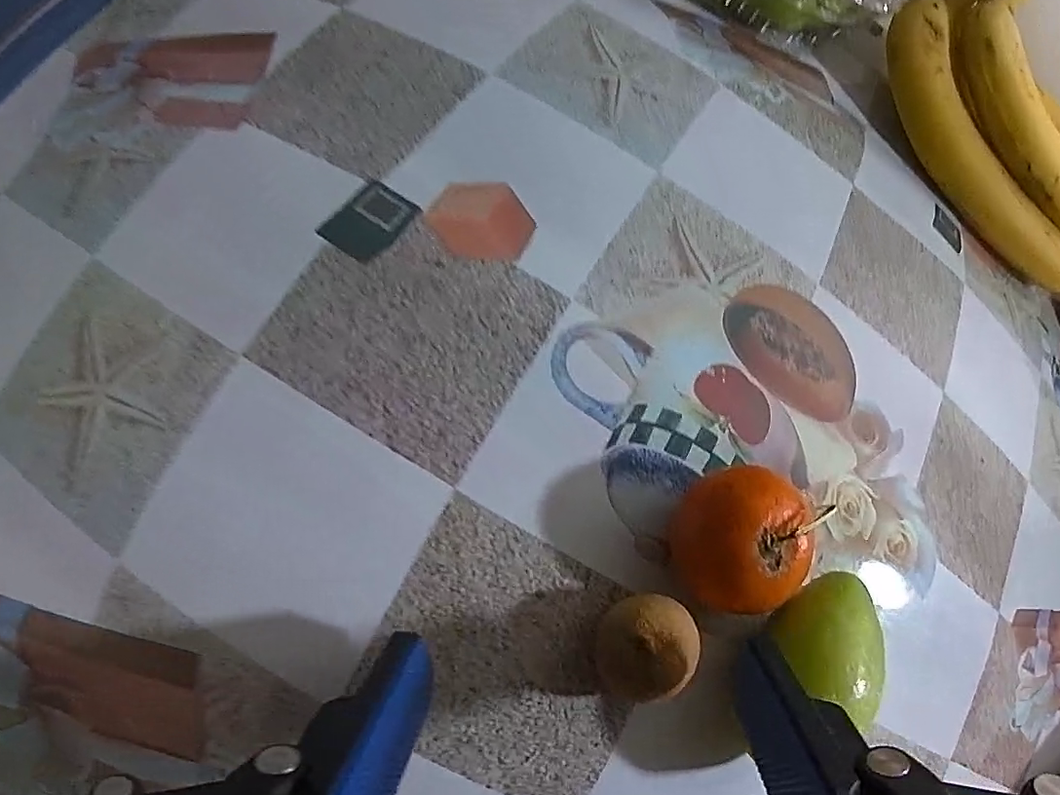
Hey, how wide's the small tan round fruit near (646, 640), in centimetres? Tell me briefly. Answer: Roughly 2.5 cm.
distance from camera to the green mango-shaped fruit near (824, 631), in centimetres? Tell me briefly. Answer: Roughly 13.4 cm from the viewpoint.
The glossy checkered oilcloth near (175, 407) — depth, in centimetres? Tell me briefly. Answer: I'd estimate 12.8 cm.
